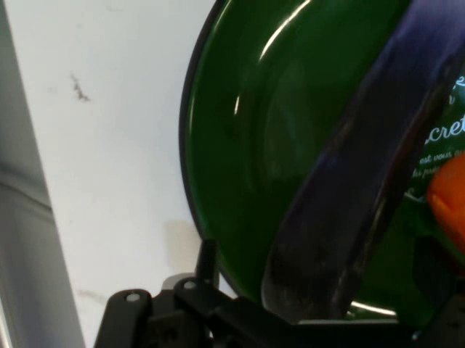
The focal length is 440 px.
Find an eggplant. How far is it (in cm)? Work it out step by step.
Location: (333, 226)
Opposite edges: (330, 138), (411, 177)
Apparent size = √((411 - 330)² + (177 - 138)²) = 90 px
True size ≈ 3.8 cm
Distance = focal length × true size / apparent size = 440 × 3.8 / 90 = 18.6 cm
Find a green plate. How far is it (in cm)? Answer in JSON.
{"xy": [278, 67], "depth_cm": 22.2}
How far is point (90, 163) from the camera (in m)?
0.267
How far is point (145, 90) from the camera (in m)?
0.250
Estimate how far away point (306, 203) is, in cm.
19.3
